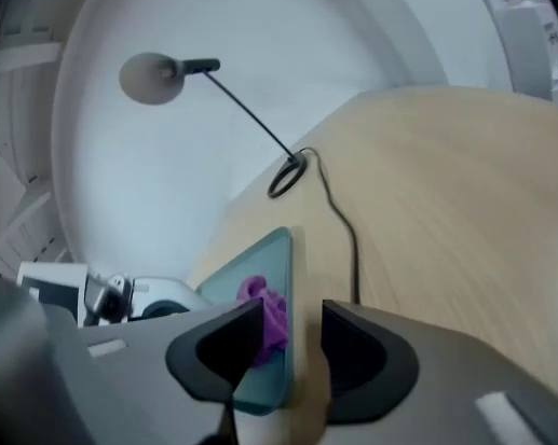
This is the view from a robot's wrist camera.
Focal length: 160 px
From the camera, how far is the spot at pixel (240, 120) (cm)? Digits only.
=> 73.7
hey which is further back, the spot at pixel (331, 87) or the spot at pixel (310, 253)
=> spot at pixel (331, 87)
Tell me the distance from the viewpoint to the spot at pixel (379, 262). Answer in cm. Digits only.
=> 13.3
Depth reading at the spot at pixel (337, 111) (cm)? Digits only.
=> 68.8
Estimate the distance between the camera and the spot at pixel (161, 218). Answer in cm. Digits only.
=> 106.1
